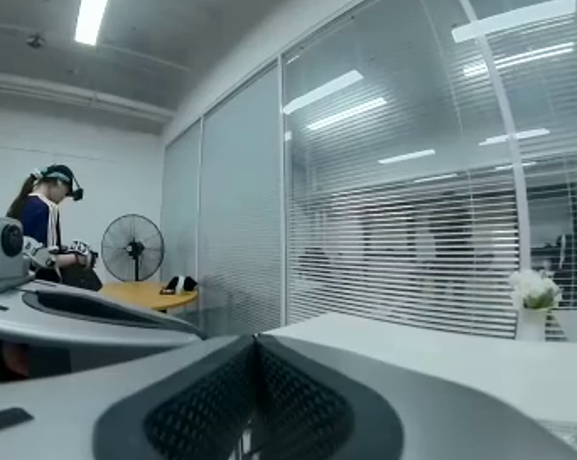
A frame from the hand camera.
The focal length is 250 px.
Along the viewing direction, how far away is the point at (x=444, y=326)? Round it. Reply in plain English. The point at (x=444, y=326) sits about 85cm away.
What's the distance to the point at (x=240, y=12) from the camera position? Round it. Reply in plain English. 185cm.
Between the point at (x=338, y=130) and the point at (x=66, y=31), which is further from where the shot was taken? Reply in plain English. The point at (x=66, y=31) is further away.
I'd like the distance from the camera to the point at (x=356, y=10). Round it. Reply in plain English. The camera is 107cm from the point at (x=356, y=10).
